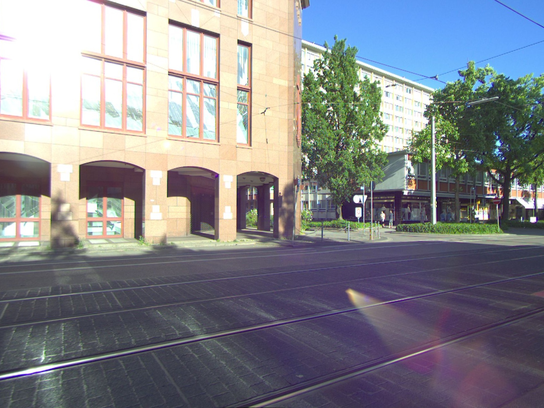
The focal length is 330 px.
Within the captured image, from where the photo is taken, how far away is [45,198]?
15.4 meters

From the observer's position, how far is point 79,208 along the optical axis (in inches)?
638

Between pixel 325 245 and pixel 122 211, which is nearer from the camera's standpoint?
pixel 325 245

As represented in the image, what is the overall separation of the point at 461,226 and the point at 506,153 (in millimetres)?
16862

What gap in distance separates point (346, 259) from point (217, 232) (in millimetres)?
9168

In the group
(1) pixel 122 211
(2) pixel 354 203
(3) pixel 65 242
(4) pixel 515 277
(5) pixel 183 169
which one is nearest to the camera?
(4) pixel 515 277

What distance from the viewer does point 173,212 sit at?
18.8 metres

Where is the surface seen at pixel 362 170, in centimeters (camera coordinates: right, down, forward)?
(974, -351, 3680)

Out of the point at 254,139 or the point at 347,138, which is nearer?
the point at 254,139

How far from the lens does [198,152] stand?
16570 mm

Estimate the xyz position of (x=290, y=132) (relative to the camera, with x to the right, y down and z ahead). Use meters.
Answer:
(1.05, -3.98, 19.50)

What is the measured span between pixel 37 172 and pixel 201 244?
879cm

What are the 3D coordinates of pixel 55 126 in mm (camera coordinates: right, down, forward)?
(-8795, -3017, 13174)

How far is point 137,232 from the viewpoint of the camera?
14.9m

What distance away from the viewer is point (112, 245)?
13316 millimetres

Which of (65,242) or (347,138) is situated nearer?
(65,242)

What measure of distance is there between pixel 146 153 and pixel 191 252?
605cm

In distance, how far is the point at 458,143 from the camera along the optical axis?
1383 inches

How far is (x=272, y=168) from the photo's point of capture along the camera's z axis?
1901cm

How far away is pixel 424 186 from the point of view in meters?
39.7

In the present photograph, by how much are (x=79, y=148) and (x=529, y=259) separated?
16260 millimetres

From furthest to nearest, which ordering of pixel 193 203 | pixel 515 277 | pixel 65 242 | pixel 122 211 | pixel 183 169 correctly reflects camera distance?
pixel 193 203 → pixel 183 169 → pixel 122 211 → pixel 65 242 → pixel 515 277

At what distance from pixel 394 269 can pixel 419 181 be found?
113ft
